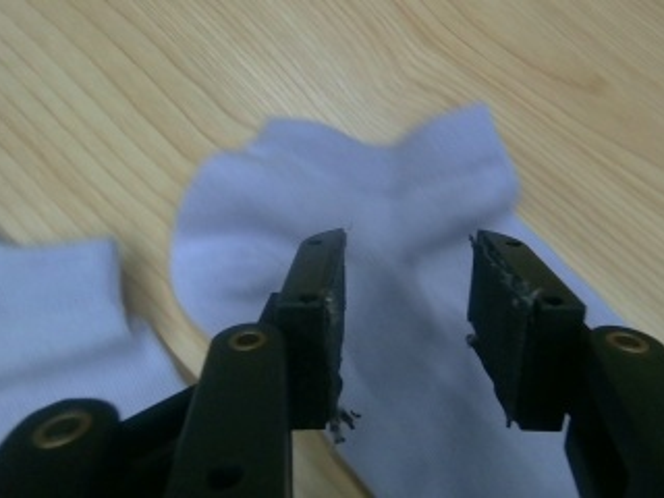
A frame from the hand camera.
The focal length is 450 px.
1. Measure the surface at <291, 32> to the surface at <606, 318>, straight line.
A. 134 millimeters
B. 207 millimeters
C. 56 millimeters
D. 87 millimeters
A
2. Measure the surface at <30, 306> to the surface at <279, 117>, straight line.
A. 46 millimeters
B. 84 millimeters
B
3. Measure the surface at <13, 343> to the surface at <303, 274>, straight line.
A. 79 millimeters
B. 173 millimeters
A
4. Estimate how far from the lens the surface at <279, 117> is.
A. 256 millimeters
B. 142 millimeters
B
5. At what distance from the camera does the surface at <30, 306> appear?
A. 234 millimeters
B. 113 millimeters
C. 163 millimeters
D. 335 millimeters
B
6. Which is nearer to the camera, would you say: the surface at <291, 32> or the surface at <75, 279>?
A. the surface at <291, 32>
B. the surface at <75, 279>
B
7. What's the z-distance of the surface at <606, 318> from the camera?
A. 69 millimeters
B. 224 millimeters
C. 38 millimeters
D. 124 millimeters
D
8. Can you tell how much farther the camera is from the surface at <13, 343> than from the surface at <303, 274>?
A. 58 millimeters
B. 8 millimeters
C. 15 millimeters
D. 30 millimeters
D
